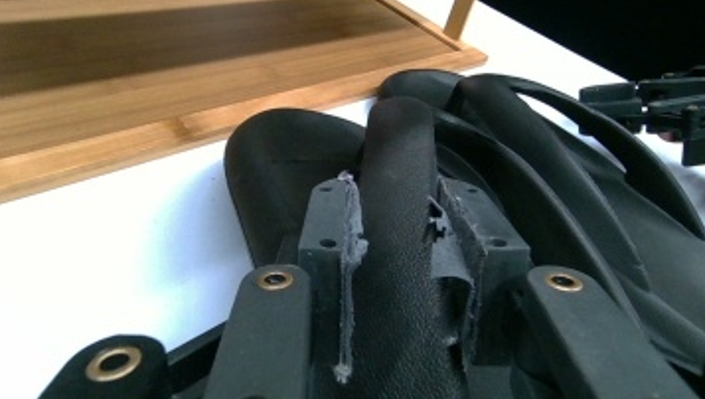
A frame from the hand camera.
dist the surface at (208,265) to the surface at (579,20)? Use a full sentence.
Measured point to point, the surface at (208,265) and the surface at (579,20) are 985 mm apart.
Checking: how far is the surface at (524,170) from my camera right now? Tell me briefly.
The surface at (524,170) sits 208 mm from the camera.
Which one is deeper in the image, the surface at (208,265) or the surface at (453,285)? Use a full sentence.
Comparing the surface at (208,265) and the surface at (453,285), the more distant object is the surface at (208,265).
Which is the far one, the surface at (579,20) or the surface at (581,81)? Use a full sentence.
As for the surface at (579,20) and the surface at (581,81), the farther away is the surface at (579,20).
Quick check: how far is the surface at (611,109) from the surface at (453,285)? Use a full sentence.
In the real scene, the surface at (611,109) and the surface at (453,285) are separated by 252 mm, point to point.
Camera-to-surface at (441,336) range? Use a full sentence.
Along the camera's viewing axis, the surface at (441,336) is 85 mm out.
